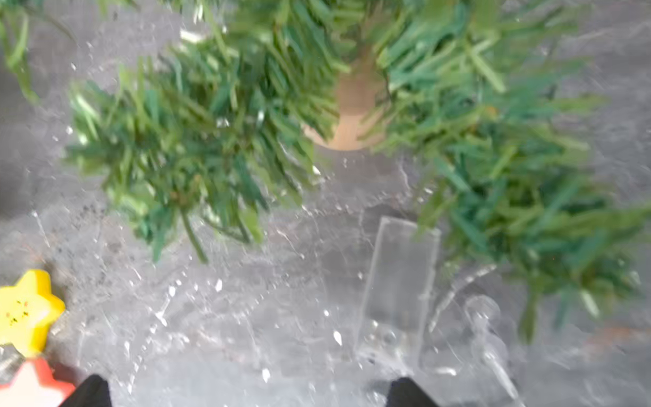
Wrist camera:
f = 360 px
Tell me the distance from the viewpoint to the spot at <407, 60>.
11.7 cm.
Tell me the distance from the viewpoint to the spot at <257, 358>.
22.9 cm.
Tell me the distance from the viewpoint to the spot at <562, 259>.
9.8 cm.
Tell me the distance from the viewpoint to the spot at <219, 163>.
9.5 cm.
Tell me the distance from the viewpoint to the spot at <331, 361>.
22.5 cm.
